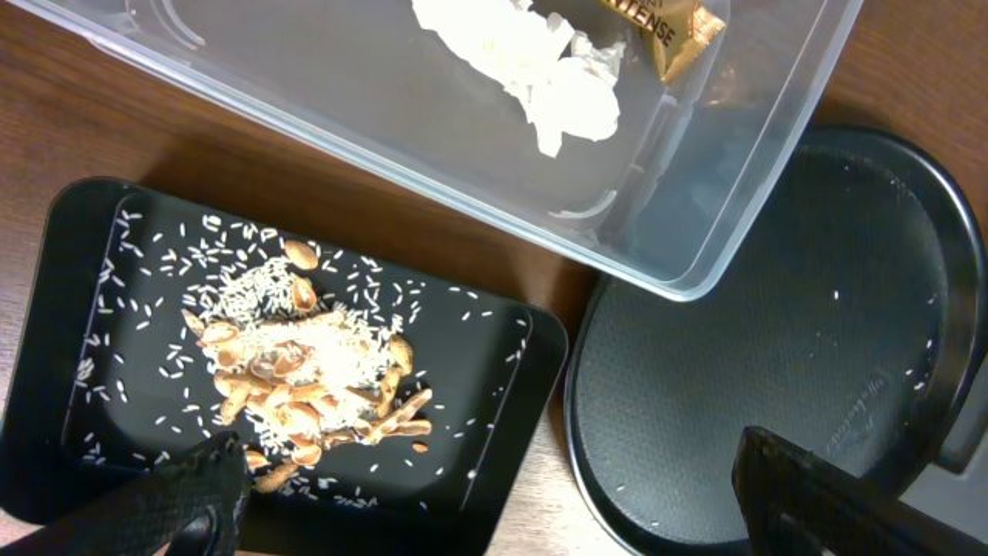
- the brown-and-gold wrapper at (681, 25) distance along gripper axis: 24.4 centimeters
- the brown-and-gold wrapper at (681, 25) side relative to gripper (left/right): Right
- wrist cam up-down from the gripper's centerline to the brown-and-gold wrapper at (681, 25): Up by 7.7 centimeters
